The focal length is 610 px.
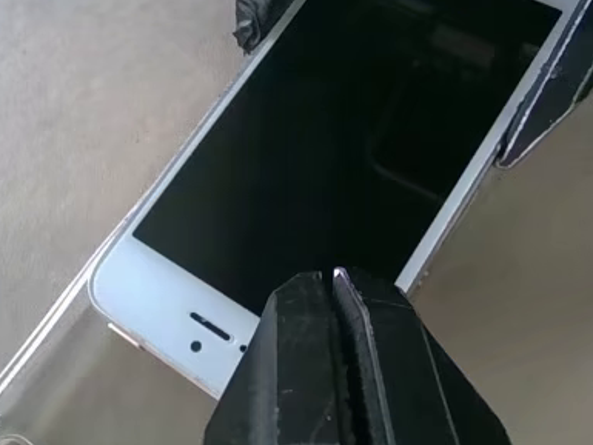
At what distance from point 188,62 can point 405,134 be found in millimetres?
63

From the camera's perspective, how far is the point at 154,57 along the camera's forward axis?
6.23 inches

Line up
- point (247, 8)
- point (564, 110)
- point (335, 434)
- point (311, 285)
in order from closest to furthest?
point (335, 434)
point (311, 285)
point (564, 110)
point (247, 8)

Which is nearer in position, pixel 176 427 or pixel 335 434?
pixel 335 434

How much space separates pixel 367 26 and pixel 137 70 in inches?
2.34

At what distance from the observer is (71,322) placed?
130 millimetres

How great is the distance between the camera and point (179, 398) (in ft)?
0.408

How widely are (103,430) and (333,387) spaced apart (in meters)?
0.076

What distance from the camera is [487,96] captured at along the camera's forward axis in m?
0.128

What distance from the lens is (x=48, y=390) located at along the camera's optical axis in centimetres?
12.4

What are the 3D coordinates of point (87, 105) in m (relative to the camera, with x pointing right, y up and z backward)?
(-0.053, 0.029, -0.153)

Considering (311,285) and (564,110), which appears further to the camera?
(564,110)

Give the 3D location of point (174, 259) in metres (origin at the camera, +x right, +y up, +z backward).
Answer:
(-0.024, -0.007, -0.120)

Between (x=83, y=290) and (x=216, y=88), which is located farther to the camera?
(x=216, y=88)

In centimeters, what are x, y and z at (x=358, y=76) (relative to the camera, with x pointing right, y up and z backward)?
(1.3, 3.2, -13.4)

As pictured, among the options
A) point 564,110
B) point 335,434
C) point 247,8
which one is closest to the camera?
point 335,434

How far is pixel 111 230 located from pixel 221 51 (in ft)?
0.181

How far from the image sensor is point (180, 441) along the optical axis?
12.1cm

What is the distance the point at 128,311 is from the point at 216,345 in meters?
0.019

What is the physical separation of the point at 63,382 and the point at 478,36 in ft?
0.379

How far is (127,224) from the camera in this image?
4.94 inches

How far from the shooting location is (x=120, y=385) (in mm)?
125

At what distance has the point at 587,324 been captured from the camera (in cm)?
12.9
